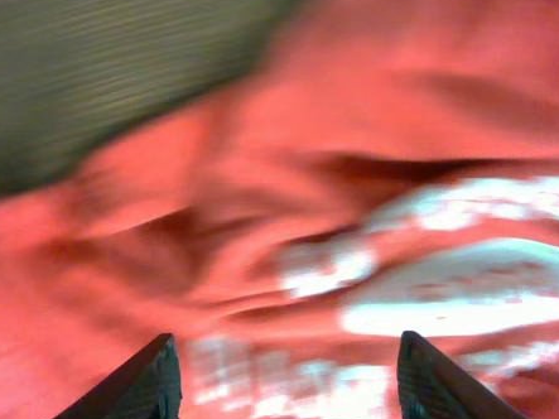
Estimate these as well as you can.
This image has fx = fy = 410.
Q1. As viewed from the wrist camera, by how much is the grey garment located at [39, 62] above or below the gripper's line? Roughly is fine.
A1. Should be 0.05 m up.

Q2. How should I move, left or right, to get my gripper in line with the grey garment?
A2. From what I can see, left.

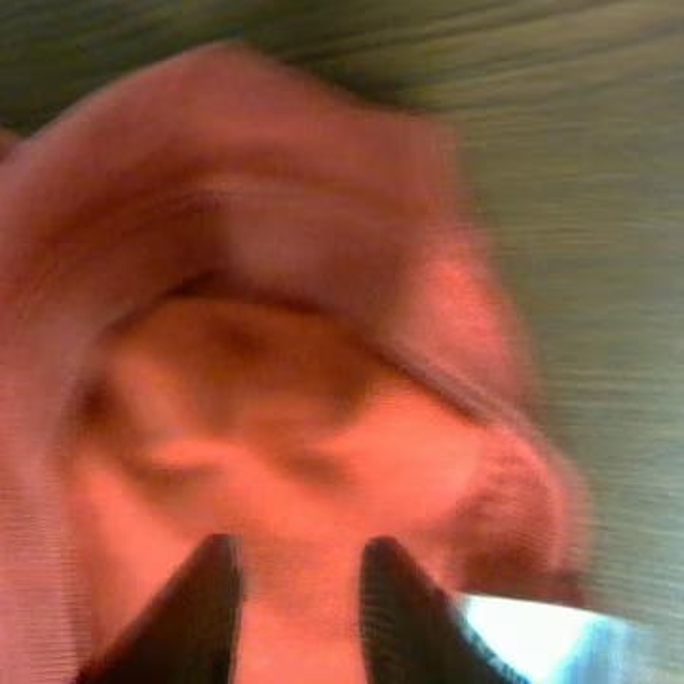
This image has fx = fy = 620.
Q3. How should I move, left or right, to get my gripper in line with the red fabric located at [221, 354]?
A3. From what I can see, left.

